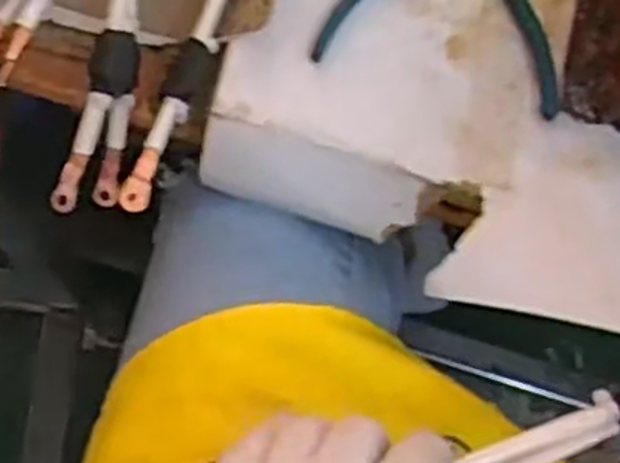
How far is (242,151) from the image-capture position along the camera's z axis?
18.88 inches

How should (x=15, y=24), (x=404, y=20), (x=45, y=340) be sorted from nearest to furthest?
(x=15, y=24) → (x=404, y=20) → (x=45, y=340)

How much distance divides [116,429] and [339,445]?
0.144 m

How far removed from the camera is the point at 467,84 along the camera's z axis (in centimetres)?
49.2

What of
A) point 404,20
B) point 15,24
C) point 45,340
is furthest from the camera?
point 45,340

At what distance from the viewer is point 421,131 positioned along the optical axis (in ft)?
1.577

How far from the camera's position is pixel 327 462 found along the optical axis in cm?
36.1

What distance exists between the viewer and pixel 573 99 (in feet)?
1.619

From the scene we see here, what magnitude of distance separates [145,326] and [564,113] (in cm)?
24.8

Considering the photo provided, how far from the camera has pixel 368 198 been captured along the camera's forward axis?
0.489m

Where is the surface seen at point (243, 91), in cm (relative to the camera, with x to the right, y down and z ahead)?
(-3.3, -7.0, 47.6)

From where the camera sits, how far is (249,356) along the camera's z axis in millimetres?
466

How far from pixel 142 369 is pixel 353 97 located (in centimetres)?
17.4

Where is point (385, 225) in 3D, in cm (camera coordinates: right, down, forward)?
(3.9, -0.3, 49.6)

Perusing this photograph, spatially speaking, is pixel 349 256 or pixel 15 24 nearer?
pixel 15 24

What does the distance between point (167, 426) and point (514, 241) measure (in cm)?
19.1

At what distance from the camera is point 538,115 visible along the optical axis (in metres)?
0.487

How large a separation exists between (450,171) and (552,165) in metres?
0.055

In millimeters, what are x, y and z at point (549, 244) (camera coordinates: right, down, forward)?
(120, 7, 481)

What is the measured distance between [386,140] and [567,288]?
115 mm

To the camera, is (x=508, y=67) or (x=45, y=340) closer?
(x=508, y=67)

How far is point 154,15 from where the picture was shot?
519mm
